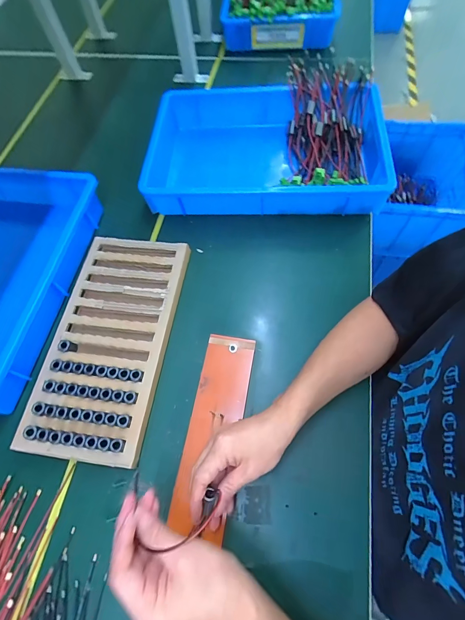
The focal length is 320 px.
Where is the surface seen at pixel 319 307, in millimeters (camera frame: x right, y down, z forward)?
(143, -5, 530)

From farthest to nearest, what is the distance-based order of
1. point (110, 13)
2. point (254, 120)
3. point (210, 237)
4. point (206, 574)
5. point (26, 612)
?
1. point (110, 13)
2. point (254, 120)
3. point (210, 237)
4. point (26, 612)
5. point (206, 574)

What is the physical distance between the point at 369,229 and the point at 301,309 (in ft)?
0.685

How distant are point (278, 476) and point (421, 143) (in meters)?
1.172

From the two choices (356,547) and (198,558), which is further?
(356,547)

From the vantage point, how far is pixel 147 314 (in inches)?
20.29

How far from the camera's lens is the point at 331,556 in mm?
377

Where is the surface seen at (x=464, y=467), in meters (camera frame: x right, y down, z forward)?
(0.181, 0.122, 0.250)

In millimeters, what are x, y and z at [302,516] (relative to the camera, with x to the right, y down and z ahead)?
(87, 256, 398)

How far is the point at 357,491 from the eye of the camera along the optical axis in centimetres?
40.1

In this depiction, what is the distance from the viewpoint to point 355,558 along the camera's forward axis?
0.373 m

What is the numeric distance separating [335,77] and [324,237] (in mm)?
310

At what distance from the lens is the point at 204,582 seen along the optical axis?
0.284m

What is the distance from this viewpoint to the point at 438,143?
1.080 metres

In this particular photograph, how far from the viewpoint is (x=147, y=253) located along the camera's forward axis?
1.840 ft

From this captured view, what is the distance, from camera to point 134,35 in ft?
2.507

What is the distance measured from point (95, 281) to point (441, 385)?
1.658 ft

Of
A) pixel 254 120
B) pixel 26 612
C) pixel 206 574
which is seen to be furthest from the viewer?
pixel 254 120

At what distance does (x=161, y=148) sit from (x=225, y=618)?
2.202ft

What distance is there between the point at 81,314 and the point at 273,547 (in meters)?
0.428

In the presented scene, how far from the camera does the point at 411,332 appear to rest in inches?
14.67

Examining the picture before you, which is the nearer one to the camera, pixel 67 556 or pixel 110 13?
pixel 67 556
